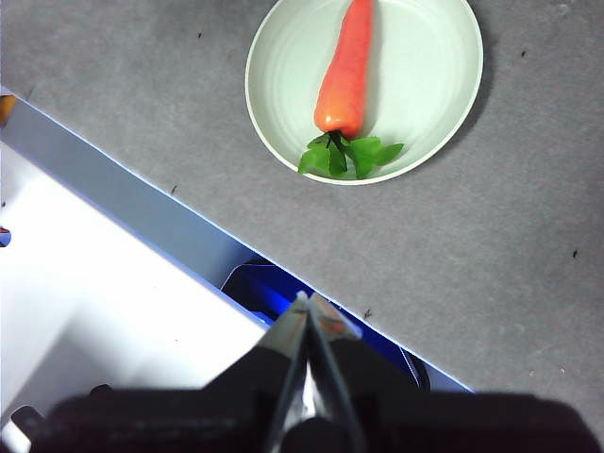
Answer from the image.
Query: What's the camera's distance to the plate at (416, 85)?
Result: 37.0 cm.
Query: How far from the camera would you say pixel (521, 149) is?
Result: 34.1 cm.
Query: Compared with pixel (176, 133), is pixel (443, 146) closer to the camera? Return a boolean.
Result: True
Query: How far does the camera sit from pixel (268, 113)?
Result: 39.6 cm.
